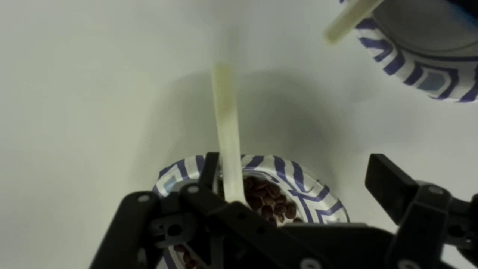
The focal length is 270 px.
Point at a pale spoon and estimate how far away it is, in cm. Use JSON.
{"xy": [228, 138], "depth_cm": 15.5}
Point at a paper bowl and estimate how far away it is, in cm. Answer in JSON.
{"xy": [269, 163], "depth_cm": 16.2}
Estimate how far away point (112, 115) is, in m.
0.186
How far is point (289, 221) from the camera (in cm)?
19.9
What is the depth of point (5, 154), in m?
0.198
